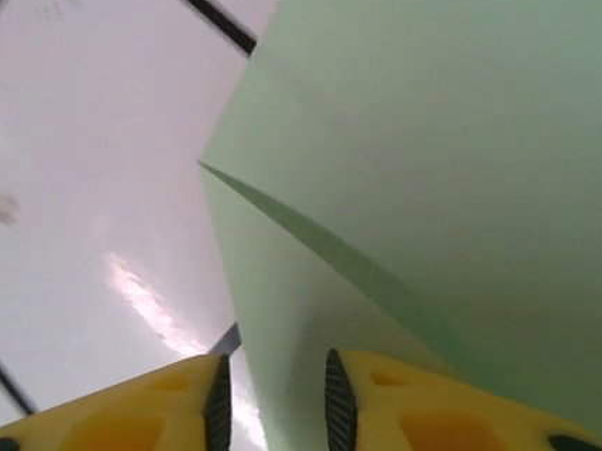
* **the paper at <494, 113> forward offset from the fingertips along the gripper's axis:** 3 cm
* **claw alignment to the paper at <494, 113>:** 4 cm right, 4 cm up
